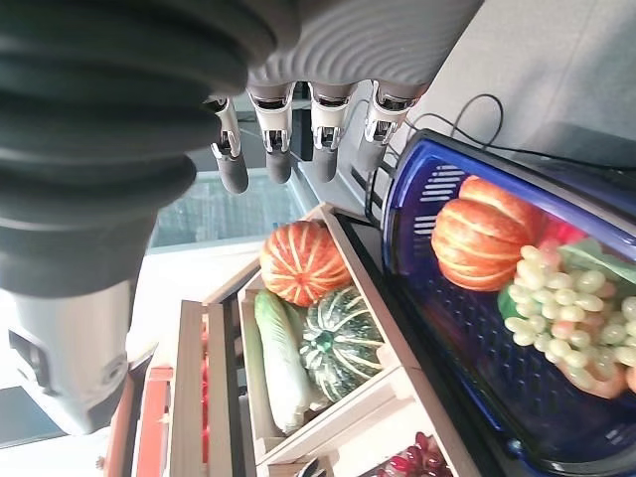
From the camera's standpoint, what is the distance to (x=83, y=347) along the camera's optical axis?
0.070 m

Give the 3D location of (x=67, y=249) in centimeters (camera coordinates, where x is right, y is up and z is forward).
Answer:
(-4.2, 0.1, 5.7)

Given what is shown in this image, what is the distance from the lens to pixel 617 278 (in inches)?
14.67

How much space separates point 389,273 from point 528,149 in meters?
0.427

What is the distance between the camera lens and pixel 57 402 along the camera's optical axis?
81 millimetres

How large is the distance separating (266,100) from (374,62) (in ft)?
0.161

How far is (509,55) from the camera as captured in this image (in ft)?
2.364

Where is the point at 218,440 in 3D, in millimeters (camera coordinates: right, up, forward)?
(-170, -370, 641)

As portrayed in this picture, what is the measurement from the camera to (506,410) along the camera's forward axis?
16.28 inches

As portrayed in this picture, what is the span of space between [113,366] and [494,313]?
2.016 feet

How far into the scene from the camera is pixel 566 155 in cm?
61.5

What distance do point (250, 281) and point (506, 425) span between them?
647mm

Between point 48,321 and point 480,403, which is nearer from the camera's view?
point 48,321

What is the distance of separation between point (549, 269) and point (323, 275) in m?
0.387

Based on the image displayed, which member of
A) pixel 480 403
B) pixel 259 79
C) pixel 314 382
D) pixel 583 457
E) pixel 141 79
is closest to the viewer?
pixel 141 79

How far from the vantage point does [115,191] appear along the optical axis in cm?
5.5

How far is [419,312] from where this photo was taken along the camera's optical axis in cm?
54.7

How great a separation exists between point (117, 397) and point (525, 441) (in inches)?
18.21

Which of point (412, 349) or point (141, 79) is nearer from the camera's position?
point (141, 79)

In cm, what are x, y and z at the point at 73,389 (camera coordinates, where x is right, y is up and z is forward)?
(-5.5, -3.1, 7.6)

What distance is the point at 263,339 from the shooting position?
72.3cm

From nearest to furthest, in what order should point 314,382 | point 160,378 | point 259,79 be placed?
point 259,79 → point 314,382 → point 160,378

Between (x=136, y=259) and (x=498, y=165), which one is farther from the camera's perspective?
(x=498, y=165)
